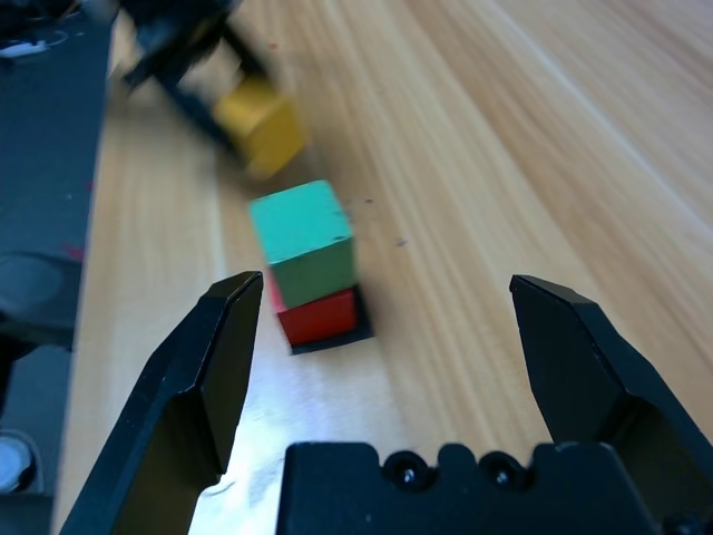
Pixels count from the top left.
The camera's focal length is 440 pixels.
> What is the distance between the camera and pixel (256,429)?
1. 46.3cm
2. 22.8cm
2
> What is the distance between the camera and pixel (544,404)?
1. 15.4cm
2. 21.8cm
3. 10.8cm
3
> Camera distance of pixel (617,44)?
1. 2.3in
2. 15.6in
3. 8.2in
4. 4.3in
2
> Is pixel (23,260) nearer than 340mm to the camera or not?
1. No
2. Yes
1
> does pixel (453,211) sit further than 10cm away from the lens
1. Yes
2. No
1
